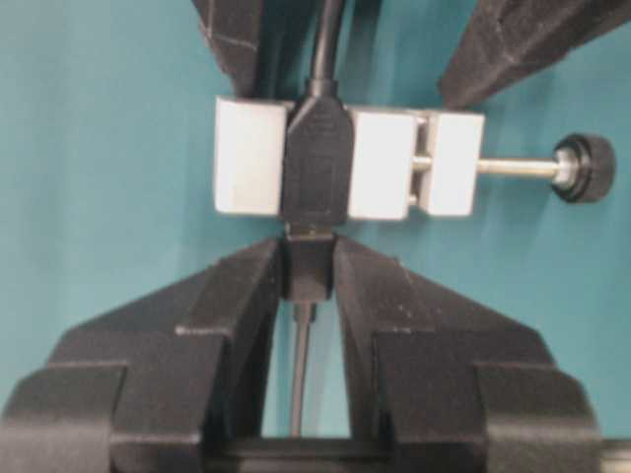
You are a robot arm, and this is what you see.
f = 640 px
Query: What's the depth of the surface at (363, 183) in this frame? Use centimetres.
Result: Around 16.8 centimetres.
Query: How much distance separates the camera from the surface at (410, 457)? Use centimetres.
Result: Close to 7.8 centimetres.
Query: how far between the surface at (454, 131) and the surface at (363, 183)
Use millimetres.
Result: It's about 29 millimetres.
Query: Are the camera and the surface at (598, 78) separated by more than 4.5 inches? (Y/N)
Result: Y
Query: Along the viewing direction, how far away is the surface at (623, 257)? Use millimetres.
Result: The surface at (623, 257) sits about 217 millimetres away.
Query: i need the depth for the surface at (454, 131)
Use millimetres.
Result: 173 millimetres or so.
